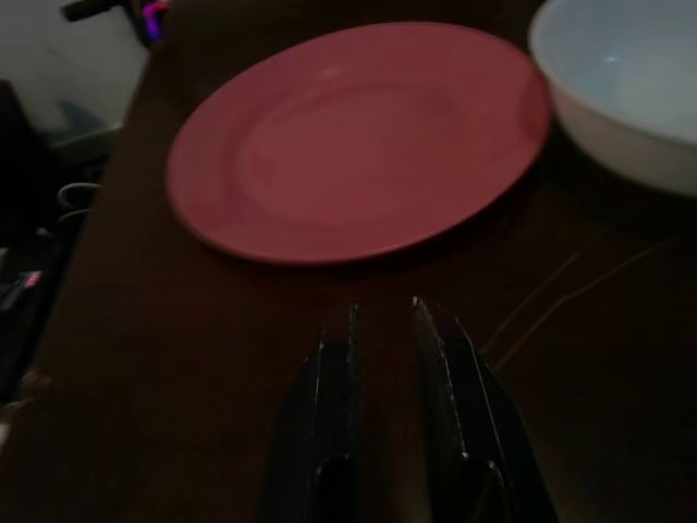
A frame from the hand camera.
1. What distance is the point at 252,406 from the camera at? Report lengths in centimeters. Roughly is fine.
16cm
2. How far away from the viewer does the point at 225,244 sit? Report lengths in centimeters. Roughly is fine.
20cm
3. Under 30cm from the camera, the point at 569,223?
yes
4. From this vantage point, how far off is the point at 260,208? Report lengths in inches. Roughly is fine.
9in
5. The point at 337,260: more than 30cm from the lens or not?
no
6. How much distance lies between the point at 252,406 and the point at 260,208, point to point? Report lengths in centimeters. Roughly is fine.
10cm
